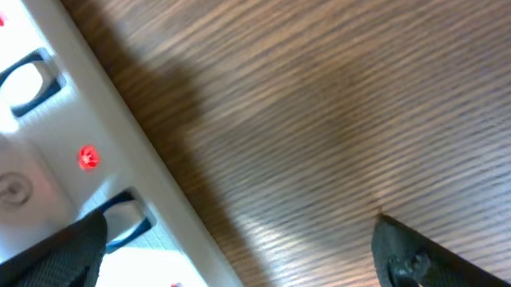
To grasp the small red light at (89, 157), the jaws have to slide left.
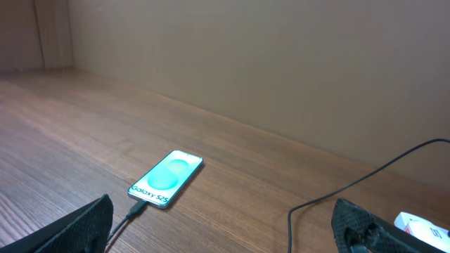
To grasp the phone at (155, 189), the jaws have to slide left.
